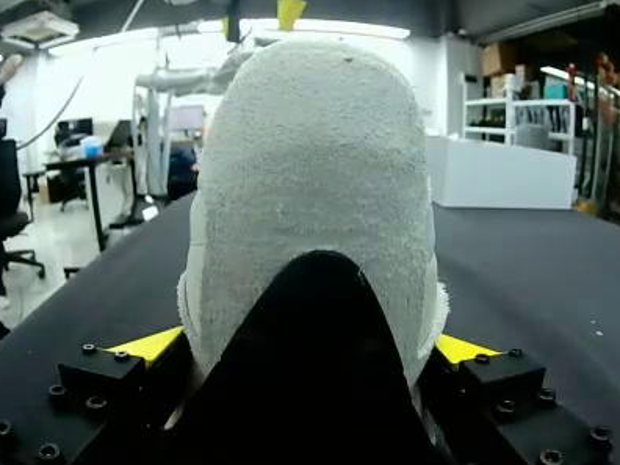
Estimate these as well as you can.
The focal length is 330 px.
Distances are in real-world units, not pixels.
The direct distance between point (96, 64) and point (105, 182) works out to 327 cm.
The distance from the camera to point (237, 36) is 35 cm.
The Euclidean distance from point (94, 38) to point (534, 232) measures 566 cm.
In camera coordinates, point (534, 232) has a depth of 34 cm.
The depth of point (105, 182) is 220 cm.
